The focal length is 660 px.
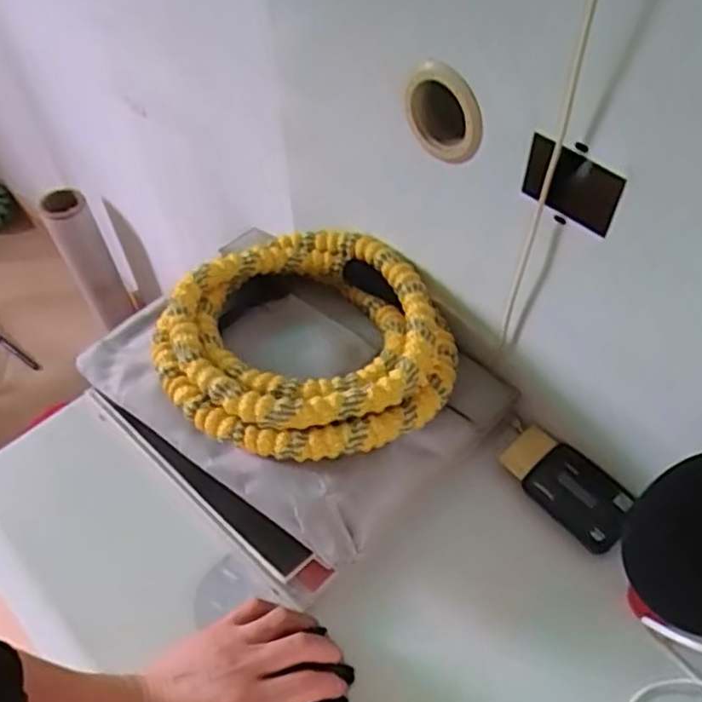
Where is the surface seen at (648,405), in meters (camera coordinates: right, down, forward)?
(0.248, 0.045, 0.544)

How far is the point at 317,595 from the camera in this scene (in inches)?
21.31

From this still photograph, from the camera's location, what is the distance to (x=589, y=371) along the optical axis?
556 mm

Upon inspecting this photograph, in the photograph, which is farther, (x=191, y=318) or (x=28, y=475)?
(x=28, y=475)

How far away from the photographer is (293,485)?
0.517 meters

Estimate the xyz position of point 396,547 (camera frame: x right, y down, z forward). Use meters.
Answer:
(0.041, 0.177, 0.592)

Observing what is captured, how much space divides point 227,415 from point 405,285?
201mm

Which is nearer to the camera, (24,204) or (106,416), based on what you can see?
(106,416)

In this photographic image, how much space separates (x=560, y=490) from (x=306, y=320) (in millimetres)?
281

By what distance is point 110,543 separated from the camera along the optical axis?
2.253 feet

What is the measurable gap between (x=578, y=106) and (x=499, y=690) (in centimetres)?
43.7

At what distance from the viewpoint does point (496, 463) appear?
627 millimetres

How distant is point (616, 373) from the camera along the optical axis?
0.541 meters

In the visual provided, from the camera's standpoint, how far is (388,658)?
20.97 inches

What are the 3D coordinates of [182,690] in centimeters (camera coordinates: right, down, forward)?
(-12.0, 24.2, 47.3)

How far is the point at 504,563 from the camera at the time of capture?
0.590 m

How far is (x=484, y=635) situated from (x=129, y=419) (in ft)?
1.193

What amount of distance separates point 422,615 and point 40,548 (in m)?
0.387

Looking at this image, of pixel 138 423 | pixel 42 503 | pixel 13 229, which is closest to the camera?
pixel 138 423

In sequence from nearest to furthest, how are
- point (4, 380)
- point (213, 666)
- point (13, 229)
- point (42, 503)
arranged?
point (213, 666) < point (42, 503) < point (4, 380) < point (13, 229)

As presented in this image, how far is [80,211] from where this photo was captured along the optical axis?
1339 millimetres

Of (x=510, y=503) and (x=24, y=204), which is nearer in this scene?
(x=510, y=503)

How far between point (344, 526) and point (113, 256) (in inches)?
45.13
